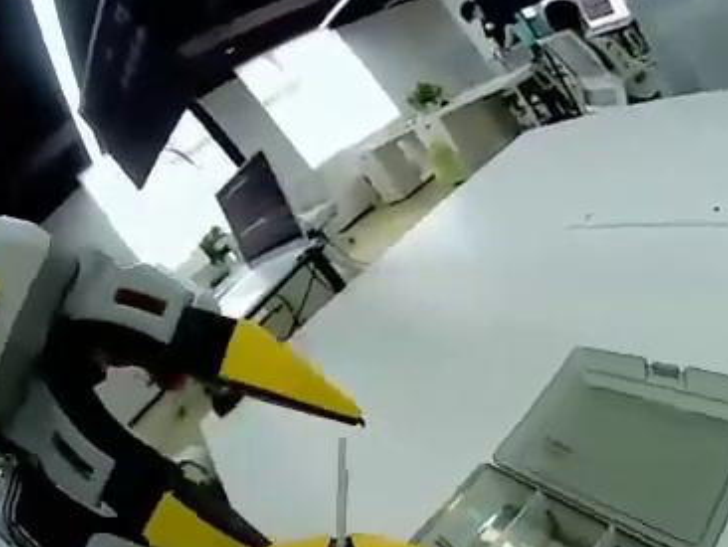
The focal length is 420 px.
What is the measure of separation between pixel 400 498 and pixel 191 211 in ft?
13.58

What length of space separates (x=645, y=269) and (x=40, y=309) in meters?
0.49

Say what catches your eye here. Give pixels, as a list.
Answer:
- thin clear divider (343, 494)

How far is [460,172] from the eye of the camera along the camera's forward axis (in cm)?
406.4

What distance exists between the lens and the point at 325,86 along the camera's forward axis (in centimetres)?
493.8

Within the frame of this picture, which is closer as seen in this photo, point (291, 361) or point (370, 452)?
point (291, 361)

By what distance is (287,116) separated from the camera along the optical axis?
479.9 centimetres

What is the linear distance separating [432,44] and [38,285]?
20.836 feet

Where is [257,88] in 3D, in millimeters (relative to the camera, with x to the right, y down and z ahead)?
(-1208, -2288, 4638)

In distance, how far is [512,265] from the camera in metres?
0.56

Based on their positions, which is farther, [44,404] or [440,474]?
[440,474]

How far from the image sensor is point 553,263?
50.2 centimetres

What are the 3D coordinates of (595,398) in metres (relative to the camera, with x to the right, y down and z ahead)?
(0.171, 0.082, 0.263)

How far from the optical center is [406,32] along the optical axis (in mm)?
5283

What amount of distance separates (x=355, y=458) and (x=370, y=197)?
196.70 inches

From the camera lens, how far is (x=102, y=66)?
74.4 cm

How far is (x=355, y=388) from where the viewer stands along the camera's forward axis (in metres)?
0.53
